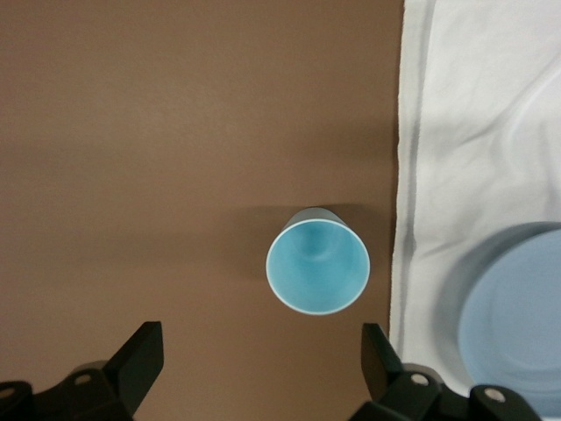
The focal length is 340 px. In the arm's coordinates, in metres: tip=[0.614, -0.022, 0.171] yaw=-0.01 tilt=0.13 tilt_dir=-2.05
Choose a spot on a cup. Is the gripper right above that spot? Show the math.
Cup: at (317, 266)
Spot straight below the gripper: (279, 257)
Error right in the picture ≈ 0.033 m
Error up in the picture ≈ -0.022 m
Picture right, in the arm's axes = (cos(yaw), sin(yaw)) = (cos(-0.01), sin(-0.01)) = (1.000, -0.010)
Picture up, in the arm's axes = (-sin(yaw), cos(yaw)) = (0.010, 1.000)
Move = error right · picture right + error up · picture up = 0.033 · (1.000, -0.010) + (-0.022) · (0.010, 1.000) = (0.033, -0.022) m
Goal = tip + move = (0.614, -0.022) + (0.033, -0.022) = (0.647, -0.044) m
Distance to move = √(0.033² + (-0.022)²) = 0.040 m
Lined up (within 0.02 m)? 0.040 ≥ 0.02, so no
